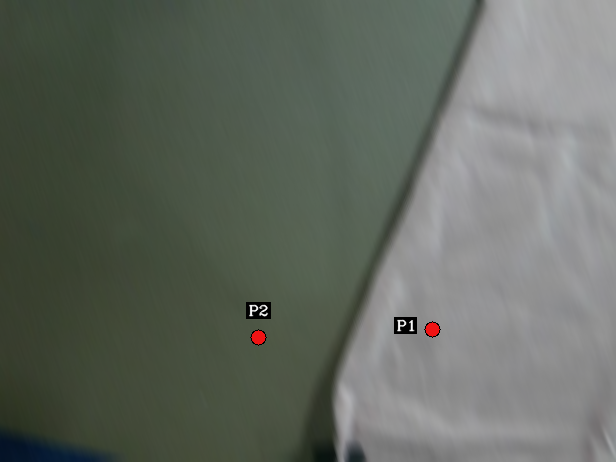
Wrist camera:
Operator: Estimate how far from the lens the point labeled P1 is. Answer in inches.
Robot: That's 6.2 inches.
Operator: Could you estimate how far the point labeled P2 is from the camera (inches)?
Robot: Maybe 5.9 inches.
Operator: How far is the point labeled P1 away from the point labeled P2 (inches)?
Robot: Straight line: 2.4 inches.
